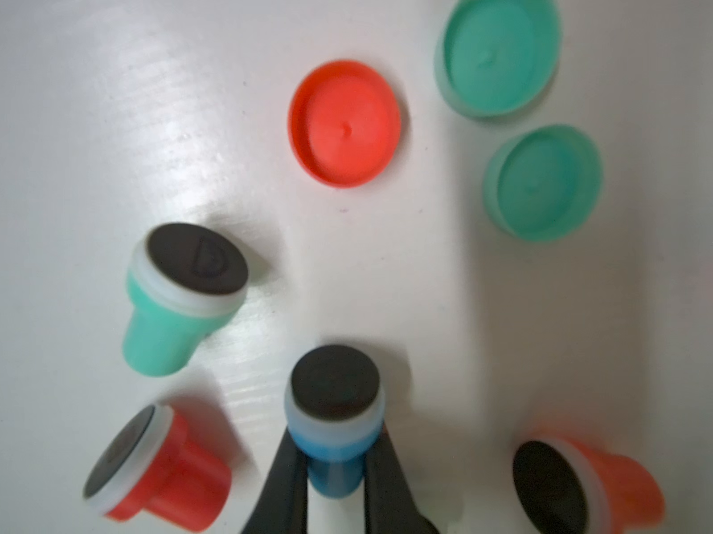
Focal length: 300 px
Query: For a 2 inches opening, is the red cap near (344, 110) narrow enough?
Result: yes
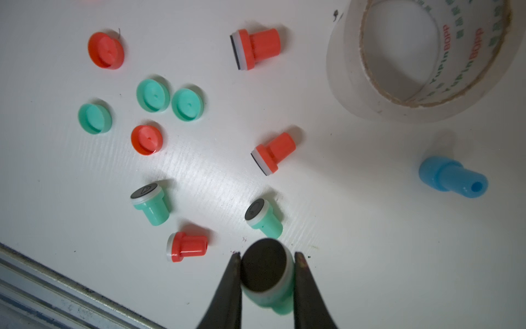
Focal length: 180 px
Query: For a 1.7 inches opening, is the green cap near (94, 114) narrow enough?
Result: yes
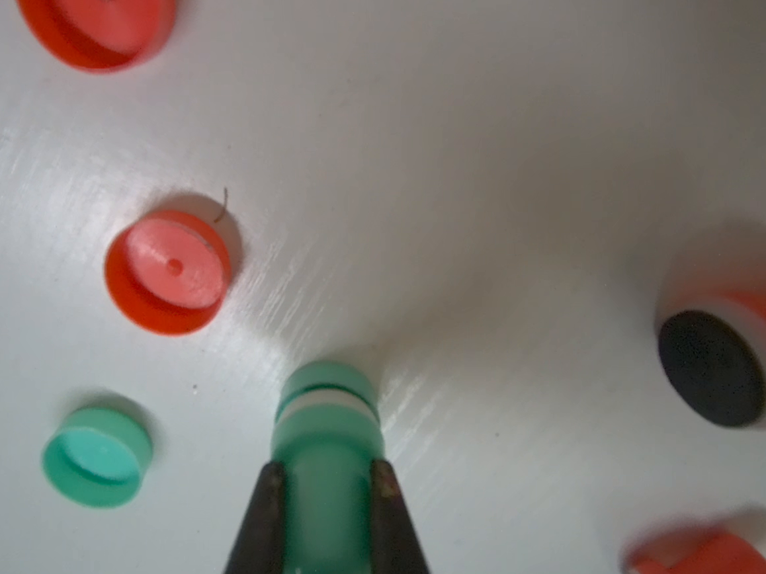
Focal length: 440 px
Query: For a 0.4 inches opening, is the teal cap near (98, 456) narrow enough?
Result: no
